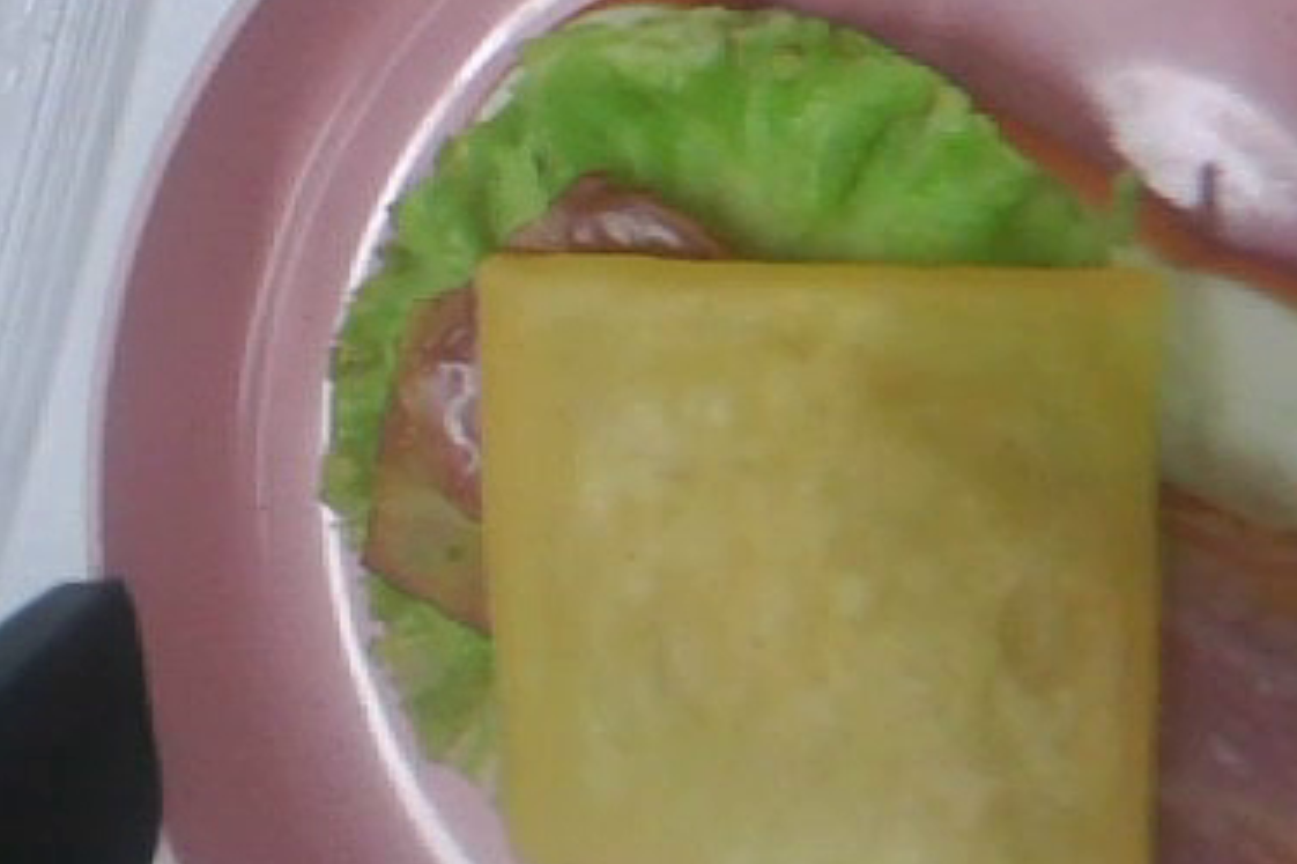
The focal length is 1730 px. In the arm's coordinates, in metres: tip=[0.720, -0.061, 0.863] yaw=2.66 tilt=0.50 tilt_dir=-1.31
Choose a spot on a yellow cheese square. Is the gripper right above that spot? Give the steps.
Yellow cheese square: pixel (823, 515)
Going straight down, the gripper lands at: (956, 501)
Gap right in the image ≈ -0.016 m
Gap up in the image ≈ -0.003 m
Image right, in the arm's axes = (cos(yaw), sin(yaw)) = (cos(2.66), sin(2.66)) = (-0.886, 0.463)
Image up, in the arm's axes = (-sin(yaw), cos(yaw)) = (-0.463, -0.886)
Move = gap right * image right + gap up * image up = -0.016 * (-0.886, 0.463) + (-0.003) * (-0.463, -0.886) = (0.016, -0.005) m
New position = tip + move = (0.720, -0.061) + (0.016, -0.005) = (0.736, -0.066) m
Length of the move = sqrt(0.016^2 + (-0.005)^2) = 0.017 m
Lined up (within 0.02 m)? 0.017 < 0.02, so yes
